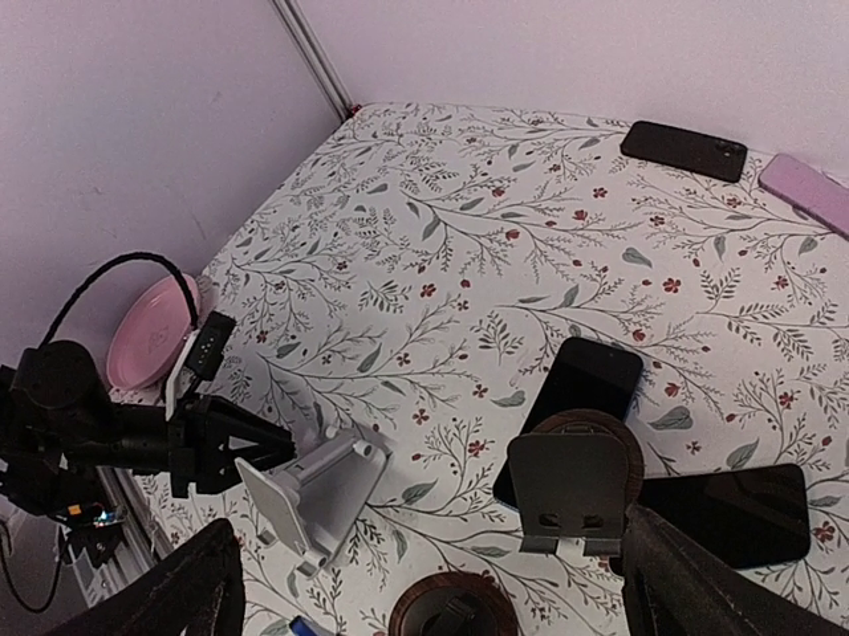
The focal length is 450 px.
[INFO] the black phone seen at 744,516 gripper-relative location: right by 21.1 cm, down by 13.1 cm, forward by 8.7 cm
